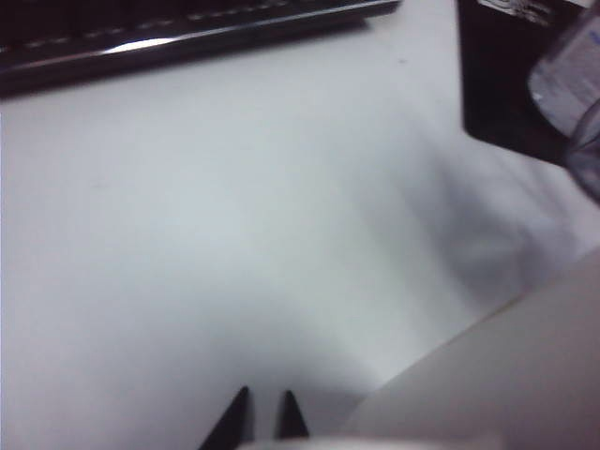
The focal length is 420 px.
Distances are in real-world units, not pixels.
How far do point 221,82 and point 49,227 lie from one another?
11.7 cm

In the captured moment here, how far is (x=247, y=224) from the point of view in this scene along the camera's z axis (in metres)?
0.200

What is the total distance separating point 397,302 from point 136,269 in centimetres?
11.8

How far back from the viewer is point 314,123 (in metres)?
0.242

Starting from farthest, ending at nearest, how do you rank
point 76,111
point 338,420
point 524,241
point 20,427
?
point 524,241 > point 76,111 > point 338,420 > point 20,427

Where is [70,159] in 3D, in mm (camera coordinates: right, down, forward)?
(-106, -30, 192)

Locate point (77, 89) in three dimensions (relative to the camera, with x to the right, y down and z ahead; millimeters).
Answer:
(-113, -67, 210)

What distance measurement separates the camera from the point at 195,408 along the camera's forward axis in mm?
159

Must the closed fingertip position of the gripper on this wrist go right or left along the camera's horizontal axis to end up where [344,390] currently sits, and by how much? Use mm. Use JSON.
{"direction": "right", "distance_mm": 24}

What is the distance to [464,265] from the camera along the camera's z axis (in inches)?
8.79

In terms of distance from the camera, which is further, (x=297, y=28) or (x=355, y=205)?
(x=297, y=28)

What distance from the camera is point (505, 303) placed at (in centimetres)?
21.9

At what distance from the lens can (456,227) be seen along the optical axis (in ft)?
0.768

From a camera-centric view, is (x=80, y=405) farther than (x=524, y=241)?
No

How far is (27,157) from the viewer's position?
0.613 ft

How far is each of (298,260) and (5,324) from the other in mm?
116

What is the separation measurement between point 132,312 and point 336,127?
0.479 feet

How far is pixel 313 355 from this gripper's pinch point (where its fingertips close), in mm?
87

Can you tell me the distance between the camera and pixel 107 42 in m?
0.200

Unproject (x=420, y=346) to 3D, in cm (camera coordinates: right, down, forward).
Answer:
(5.1, 5.5, 19.5)

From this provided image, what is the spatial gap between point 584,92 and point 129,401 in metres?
0.297

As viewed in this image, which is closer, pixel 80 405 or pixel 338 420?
pixel 80 405

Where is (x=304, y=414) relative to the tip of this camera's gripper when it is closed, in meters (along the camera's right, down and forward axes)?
(0.008, 0.036, 0.073)

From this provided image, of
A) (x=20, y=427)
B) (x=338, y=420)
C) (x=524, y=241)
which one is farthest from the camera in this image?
(x=524, y=241)

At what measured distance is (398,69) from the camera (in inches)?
11.25

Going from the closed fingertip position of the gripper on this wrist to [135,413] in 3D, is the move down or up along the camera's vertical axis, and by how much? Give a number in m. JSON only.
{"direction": "down", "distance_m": 0.029}

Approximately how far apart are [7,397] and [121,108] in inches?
5.33
